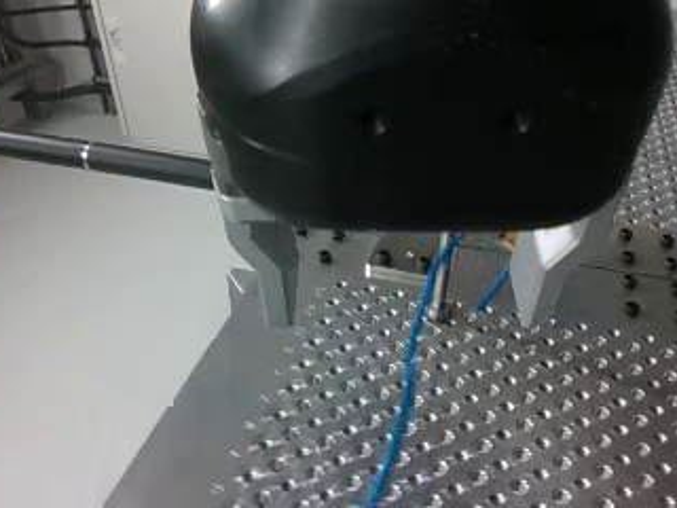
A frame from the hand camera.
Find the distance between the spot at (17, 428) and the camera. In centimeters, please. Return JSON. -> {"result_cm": 124.6}
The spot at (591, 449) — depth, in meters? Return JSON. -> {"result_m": 0.333}
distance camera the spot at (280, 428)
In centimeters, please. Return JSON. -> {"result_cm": 34.6}
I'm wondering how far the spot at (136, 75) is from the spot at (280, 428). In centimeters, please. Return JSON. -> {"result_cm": 176.7}
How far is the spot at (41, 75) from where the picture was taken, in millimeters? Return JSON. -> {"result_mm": 2212}
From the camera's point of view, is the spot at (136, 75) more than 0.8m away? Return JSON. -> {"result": true}
